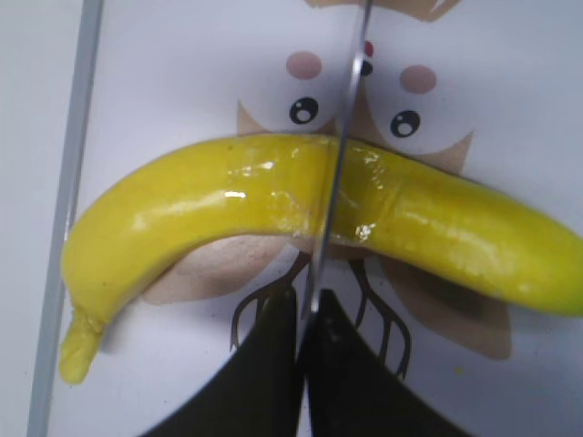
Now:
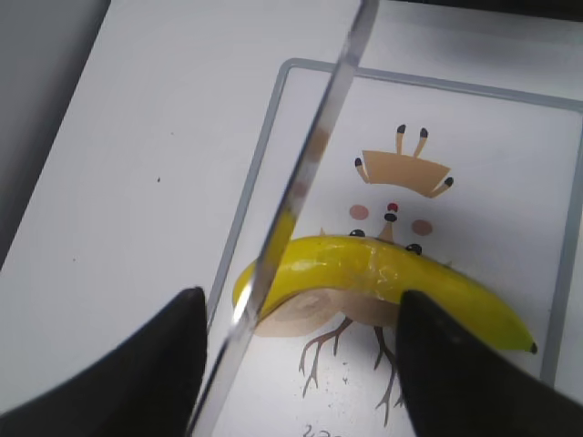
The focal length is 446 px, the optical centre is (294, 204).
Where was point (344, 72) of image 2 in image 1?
out of view
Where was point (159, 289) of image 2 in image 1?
out of view
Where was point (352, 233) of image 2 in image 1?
[296, 106]
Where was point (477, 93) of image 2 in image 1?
out of view
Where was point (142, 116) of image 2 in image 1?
out of view
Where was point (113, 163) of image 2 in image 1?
out of view
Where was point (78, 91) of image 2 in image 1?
out of view
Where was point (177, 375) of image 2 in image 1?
on the gripper
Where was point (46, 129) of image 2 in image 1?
out of view
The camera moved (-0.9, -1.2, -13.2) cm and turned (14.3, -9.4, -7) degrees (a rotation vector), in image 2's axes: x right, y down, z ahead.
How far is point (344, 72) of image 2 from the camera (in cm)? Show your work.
Match in image 1: out of view, so can't triangulate
Depth by eye ~ 32.0 cm
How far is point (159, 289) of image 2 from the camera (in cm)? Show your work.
Match in image 1: out of view, so can't triangulate
Depth by eye ~ 32.3 cm
